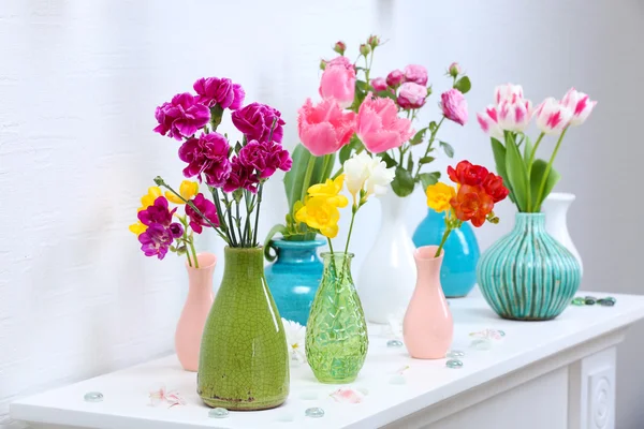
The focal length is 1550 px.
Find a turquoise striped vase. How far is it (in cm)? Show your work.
Pixel: (528, 272)
Edge pixels: (523, 213), (532, 320)
Size in the image = √((532 − 523)² + (320 − 213)²) = 107 px
Actual size ≈ 17.5 cm
Depth = focal length × actual size / size in the image = 1550 × 17.5 / 107 = 253.5 cm
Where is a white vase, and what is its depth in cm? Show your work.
Pixel: (389, 265)
Edge pixels: (381, 322), (397, 195)
Size in the image = √((397 − 381)² + (322 − 195)²) = 128 px
Actual size ≈ 20.8 cm
Depth = focal length × actual size / size in the image = 1550 × 20.8 / 128 = 251.9 cm
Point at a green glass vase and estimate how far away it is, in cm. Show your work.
Pixel: (244, 339)
Edge pixels: (244, 249), (244, 408)
Size in the image = 408 − 249 = 159 px
Actual size ≈ 20.5 cm
Depth = focal length × actual size / size in the image = 1550 × 20.5 / 159 = 199.8 cm
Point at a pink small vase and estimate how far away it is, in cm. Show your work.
Pixel: (195, 311)
Edge pixels: (185, 369), (206, 253)
Size in the image = √((206 − 185)² + (369 − 253)²) = 118 px
Actual size ≈ 16.6 cm
Depth = focal length × actual size / size in the image = 1550 × 16.6 / 118 = 218.1 cm
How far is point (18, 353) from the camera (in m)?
2.069
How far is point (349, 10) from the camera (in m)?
2.683
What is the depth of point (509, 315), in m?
2.553
